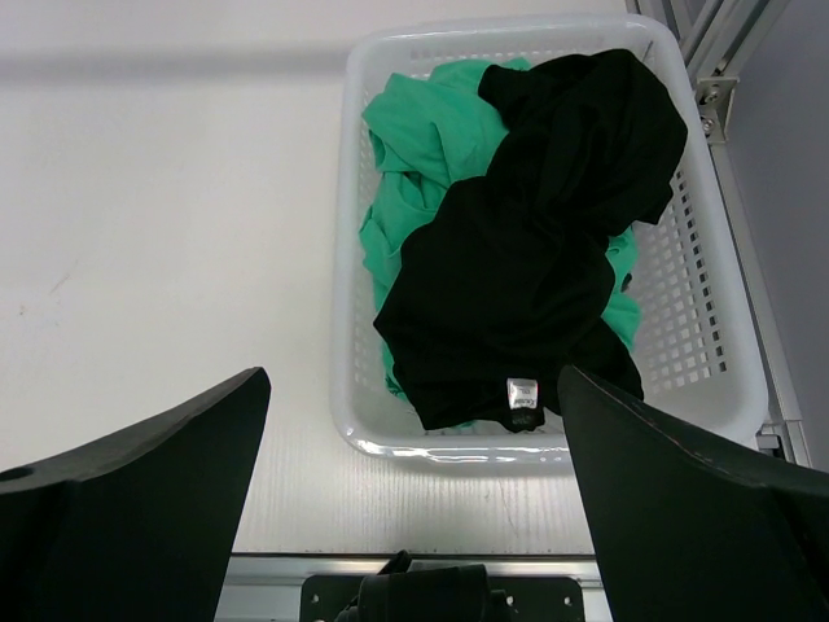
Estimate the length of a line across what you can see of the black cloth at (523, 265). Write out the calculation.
Physical size ~ 26.0 cm
Edge pixels: (497, 420), (559, 59)
Size in pixels = sqrt((559 - 497)**2 + (420 - 59)**2) = 366 px
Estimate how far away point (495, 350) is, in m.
0.300
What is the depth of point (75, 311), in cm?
46.2
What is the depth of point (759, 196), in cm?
41.9
